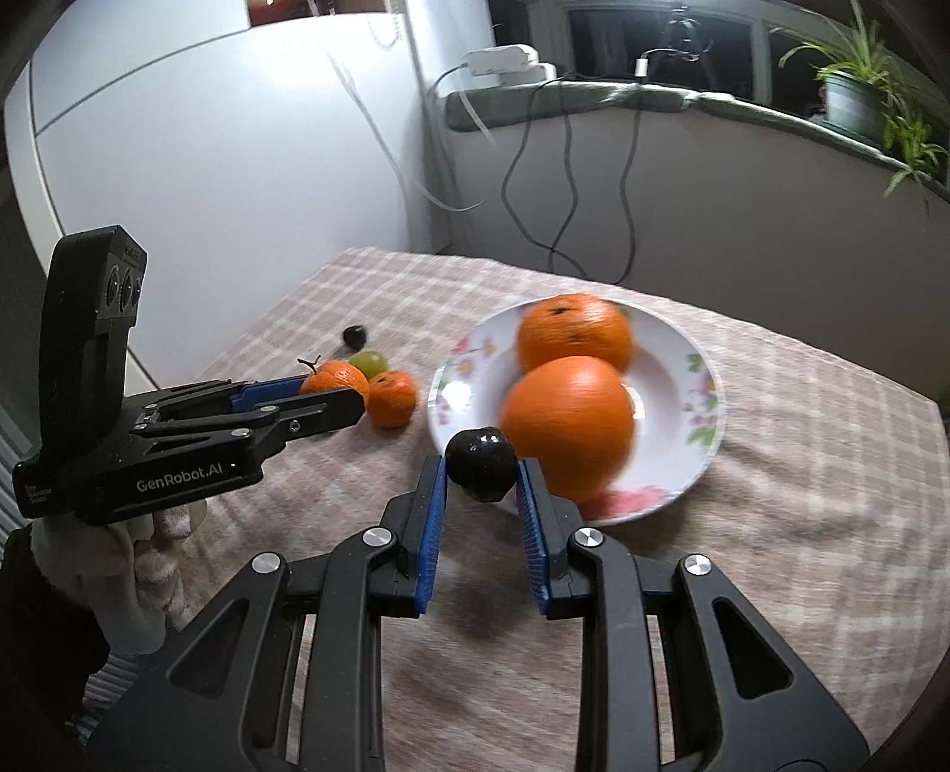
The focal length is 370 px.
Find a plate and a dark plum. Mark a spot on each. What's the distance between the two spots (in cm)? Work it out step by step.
Plate: at (694, 439), depth: about 17.3 cm
Dark plum: at (481, 467), depth: about 11.8 cm
Difference across the image: about 11.8 cm
Depth difference = 17.3 - 11.8 = 5.5 cm
Total distance = sqrt(difference across the image^2 + depth difference^2) = sqrt(11.8^2 + 5.5^2) = 13.0 cm
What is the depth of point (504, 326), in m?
0.265
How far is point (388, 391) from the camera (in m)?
0.234
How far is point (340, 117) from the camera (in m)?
0.430
